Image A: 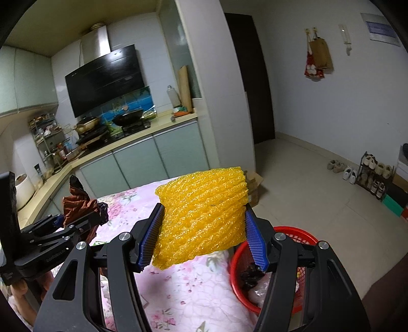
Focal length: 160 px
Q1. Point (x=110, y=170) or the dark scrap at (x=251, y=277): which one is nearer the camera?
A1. dark scrap at (x=251, y=277)

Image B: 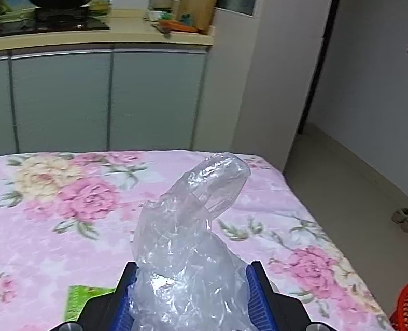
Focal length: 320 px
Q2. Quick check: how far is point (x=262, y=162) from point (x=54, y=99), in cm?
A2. 82.3

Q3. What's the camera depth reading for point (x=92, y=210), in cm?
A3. 37.6

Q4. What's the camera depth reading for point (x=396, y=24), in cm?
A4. 172.8

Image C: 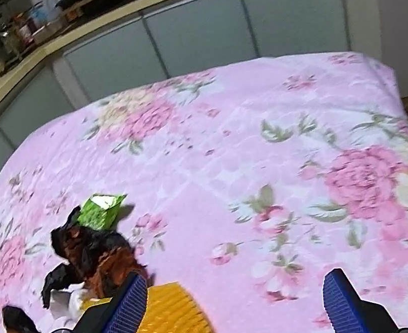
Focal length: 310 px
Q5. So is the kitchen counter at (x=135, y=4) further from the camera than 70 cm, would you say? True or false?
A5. True

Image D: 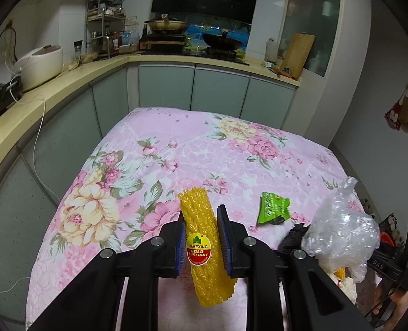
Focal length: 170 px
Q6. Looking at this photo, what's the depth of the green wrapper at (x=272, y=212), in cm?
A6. 21.6

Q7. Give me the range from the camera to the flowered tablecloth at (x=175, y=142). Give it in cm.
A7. 32.6

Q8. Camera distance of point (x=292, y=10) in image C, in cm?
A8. 102.1

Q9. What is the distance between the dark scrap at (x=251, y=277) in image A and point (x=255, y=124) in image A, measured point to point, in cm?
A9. 217.8

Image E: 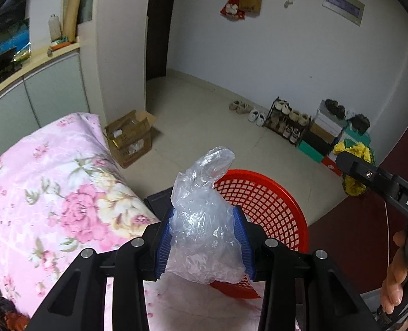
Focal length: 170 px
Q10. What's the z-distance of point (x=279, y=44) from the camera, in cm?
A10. 122.2

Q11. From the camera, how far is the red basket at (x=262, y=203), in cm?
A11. 31.6

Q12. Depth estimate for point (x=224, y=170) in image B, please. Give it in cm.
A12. 12.0

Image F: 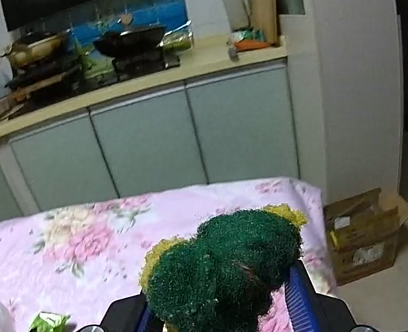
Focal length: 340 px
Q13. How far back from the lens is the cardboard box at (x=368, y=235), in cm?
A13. 102.6

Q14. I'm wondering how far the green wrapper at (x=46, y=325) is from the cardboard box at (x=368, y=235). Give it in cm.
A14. 101.4

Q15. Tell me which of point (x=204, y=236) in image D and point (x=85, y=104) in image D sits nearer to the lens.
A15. point (x=204, y=236) in image D

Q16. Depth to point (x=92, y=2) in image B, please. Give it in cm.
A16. 137.9

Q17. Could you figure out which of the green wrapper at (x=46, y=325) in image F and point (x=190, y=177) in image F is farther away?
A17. point (x=190, y=177) in image F

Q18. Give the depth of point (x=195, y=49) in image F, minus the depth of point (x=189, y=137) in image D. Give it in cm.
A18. 120.4

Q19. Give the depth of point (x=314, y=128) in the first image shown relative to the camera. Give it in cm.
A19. 157.8

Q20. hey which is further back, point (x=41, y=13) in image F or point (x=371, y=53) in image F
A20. point (x=41, y=13) in image F

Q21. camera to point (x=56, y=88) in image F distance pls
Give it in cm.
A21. 132.3

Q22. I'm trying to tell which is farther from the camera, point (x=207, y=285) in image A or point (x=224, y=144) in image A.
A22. point (x=224, y=144) in image A

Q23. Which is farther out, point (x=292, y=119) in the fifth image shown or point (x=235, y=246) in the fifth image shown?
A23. point (x=292, y=119) in the fifth image shown

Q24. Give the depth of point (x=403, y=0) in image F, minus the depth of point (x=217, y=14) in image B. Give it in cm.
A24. 52.8

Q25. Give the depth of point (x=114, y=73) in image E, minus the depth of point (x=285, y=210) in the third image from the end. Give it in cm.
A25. 52.1

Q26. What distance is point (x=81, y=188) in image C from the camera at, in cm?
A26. 37.1

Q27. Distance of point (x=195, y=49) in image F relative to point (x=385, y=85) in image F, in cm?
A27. 89.6

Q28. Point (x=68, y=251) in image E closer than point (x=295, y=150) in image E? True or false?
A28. True

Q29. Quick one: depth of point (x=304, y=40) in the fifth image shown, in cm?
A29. 105.6

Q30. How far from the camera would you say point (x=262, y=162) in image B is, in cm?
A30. 57.1

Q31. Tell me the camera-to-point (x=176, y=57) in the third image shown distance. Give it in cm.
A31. 115.8

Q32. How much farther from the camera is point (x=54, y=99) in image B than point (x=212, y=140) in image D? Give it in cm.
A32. 68.6

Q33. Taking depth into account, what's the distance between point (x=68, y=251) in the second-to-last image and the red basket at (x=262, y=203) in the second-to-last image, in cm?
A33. 33.0

